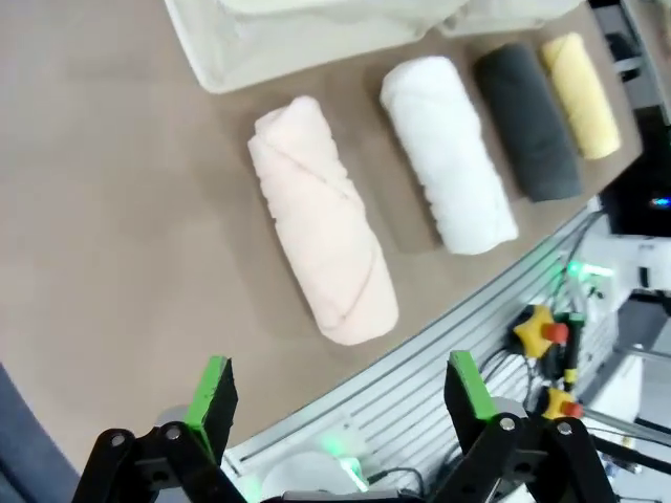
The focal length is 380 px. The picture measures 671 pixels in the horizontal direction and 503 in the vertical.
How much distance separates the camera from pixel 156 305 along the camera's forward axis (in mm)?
318

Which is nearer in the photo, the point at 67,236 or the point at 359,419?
the point at 67,236

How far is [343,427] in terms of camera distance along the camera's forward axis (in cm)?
55.9

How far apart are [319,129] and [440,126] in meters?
0.124

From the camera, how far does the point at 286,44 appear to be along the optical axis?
287mm

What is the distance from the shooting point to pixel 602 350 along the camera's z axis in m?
0.845

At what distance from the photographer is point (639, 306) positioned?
2.134 metres

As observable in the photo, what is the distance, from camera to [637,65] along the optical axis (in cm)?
110.7

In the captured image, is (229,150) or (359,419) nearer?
(229,150)

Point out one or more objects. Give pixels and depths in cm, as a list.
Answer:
- red stop button (540,331): 63.6 cm
- peach towel (322,219): 30.6 cm

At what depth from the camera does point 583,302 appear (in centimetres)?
73.4

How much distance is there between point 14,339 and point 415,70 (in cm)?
46.5

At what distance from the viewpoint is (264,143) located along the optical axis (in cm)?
29.0

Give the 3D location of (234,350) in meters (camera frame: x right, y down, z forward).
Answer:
(-0.095, 0.088, 0.346)

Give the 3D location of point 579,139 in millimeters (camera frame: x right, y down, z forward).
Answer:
(411, -198, 527)

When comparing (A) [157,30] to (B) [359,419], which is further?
(B) [359,419]

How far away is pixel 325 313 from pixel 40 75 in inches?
14.22

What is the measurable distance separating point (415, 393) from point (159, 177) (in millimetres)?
516
